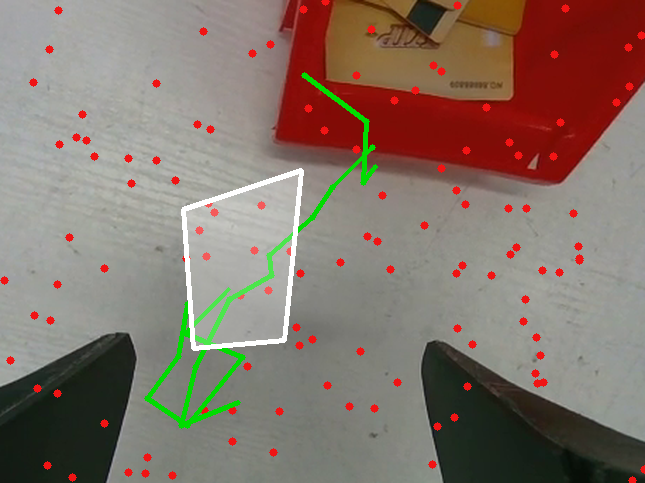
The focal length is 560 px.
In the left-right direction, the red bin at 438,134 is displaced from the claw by 5.8 cm to the right.
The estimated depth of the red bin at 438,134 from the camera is 20.7 cm.
